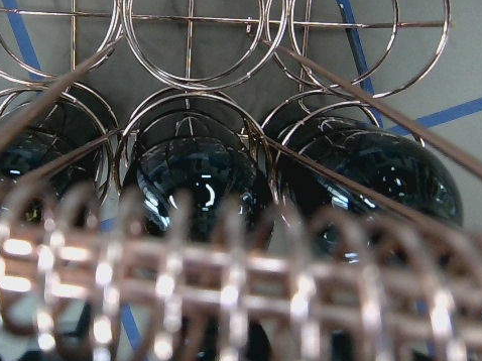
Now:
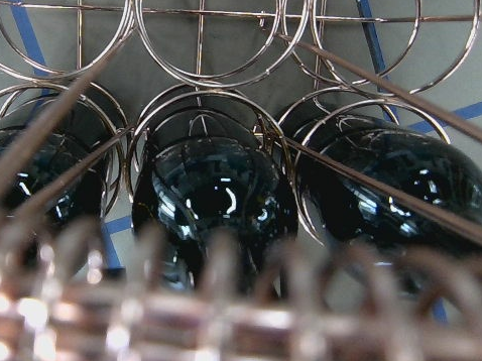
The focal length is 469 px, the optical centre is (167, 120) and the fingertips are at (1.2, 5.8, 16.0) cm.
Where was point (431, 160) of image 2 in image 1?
[399, 158]
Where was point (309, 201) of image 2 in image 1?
[288, 198]
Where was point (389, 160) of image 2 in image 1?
[361, 158]
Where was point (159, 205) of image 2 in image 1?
[143, 200]
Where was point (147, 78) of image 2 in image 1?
[139, 82]
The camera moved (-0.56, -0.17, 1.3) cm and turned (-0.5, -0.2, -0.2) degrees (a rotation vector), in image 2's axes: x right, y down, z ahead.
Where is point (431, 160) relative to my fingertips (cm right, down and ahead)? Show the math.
In image 1: (399, 158)
Lens distortion: small
With the camera's turn undone = (399, 158) rotated by (0.5, 0.2, 0.2) degrees = (401, 155)
Shift in x = 401 - 431 = -30 px
Pixels from centre = 401 - 167 = 234 px
Depth = (focal length × move right - pixels from centre × move ahead) / shift = (469 × (-0.56) - 234 × 1.3) / (-30) = (-262.64 - 304.2) / (-30) = -566.84 / (-30) = 18.9 cm
Right of the camera = (x - centre x) × depth / focal length = (431 - 167) × 18.9 / 469 = 10.6 cm
Down from the camera = (y - centre y) × depth / focal length = (160 - 120) × 18.9 / 469 = 1.6 cm
From the fingertips = (right, down, depth) - fingertips = (10.6, 1.6, 18.9) - (1.2, 5.8, 16.0) = (9.4, -4.2, 2.9) cm
Between the fingers? no
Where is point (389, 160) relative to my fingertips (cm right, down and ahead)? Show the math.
In image 1: (361, 158)
Lens distortion: small
With the camera's turn undone = (361, 158) rotated by (0.5, 0.2, 0.2) degrees = (363, 155)
Shift in x = 363 - 389 = -26 px
Pixels from centre = 363 - 167 = 196 px
Depth = (focal length × move right - pixels from centre × move ahead) / shift = (469 × (-0.56) - 196 × 1.3) / (-26) = (-262.64 - 254.8) / (-26) = -517.44 / (-26) = 19.9 cm
Right of the camera = (x - centre x) × depth / focal length = (389 - 167) × 19.9 / 469 = 9.4 cm
Down from the camera = (y - centre y) × depth / focal length = (160 - 120) × 19.9 / 469 = 1.7 cm
From the fingertips = (right, down, depth) - fingertips = (9.4, 1.7, 19.9) - (1.2, 5.8, 16.0) = (8.2, -4.1, 3.9) cm
Between the fingers? no
